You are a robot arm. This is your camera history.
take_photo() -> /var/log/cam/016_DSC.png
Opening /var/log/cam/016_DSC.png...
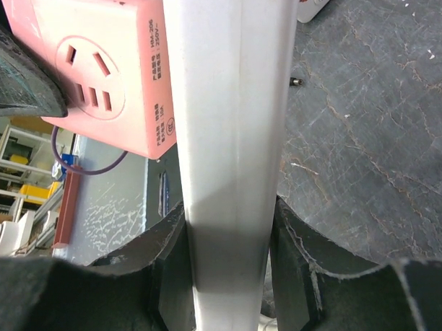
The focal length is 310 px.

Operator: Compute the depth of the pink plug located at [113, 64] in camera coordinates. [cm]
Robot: 10.5 cm
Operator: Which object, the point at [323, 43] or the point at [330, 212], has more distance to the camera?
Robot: The point at [323, 43]
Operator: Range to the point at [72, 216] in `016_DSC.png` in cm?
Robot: 75.4 cm
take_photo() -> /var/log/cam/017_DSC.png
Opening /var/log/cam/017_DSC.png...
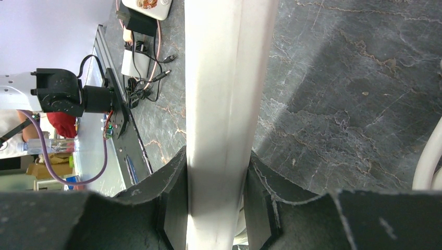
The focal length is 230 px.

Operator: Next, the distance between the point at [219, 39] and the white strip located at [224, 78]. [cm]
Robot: 1.4 cm
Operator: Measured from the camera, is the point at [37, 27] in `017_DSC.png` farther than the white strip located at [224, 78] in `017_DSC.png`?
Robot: Yes
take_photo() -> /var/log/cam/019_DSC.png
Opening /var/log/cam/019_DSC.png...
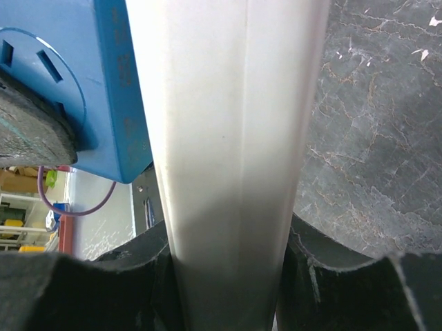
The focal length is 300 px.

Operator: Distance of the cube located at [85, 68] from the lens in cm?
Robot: 7.6 cm
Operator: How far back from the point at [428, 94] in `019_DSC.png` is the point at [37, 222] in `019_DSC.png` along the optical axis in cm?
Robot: 393.9 cm
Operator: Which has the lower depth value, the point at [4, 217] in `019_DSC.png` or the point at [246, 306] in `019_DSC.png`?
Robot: The point at [246, 306] in `019_DSC.png`
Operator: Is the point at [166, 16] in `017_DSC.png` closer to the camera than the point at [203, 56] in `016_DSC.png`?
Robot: No
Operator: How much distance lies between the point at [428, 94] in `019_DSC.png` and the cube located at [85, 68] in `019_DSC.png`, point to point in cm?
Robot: 22.1 cm
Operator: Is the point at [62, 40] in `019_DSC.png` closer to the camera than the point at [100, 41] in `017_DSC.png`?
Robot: Yes
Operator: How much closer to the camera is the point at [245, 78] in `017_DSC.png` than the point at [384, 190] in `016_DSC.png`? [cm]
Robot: 14.0 cm
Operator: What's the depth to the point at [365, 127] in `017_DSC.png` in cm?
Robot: 15.1 cm
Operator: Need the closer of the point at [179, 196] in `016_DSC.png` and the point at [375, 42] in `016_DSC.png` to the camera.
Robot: The point at [375, 42] in `016_DSC.png`
